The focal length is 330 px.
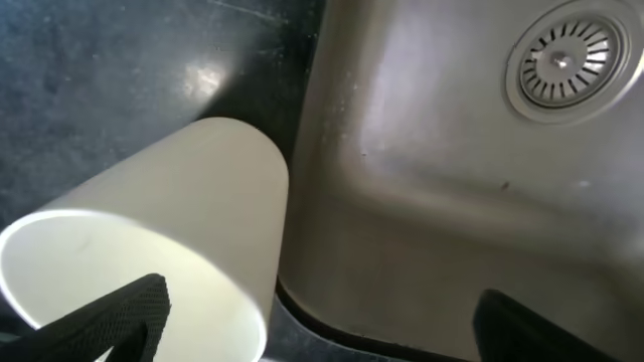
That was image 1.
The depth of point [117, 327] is 7.5 centimeters.
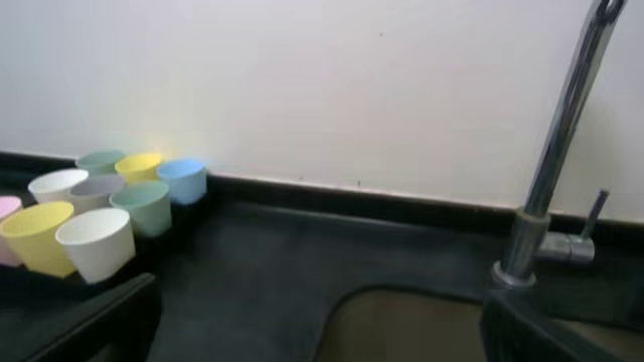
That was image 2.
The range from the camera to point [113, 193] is 46.1 centimeters.
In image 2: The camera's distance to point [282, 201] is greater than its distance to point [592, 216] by 18.6 centimeters.
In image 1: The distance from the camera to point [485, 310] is 9.2 centimeters.
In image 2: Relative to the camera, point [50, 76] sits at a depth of 60.5 centimeters.
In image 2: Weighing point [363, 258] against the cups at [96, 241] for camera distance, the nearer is the cups at [96, 241].
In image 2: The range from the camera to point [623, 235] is 45.2 centimeters.
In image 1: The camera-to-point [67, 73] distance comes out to 15.4 centimeters.
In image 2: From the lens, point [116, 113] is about 59.8 centimeters away.
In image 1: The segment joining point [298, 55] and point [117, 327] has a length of 11.7 centimeters.
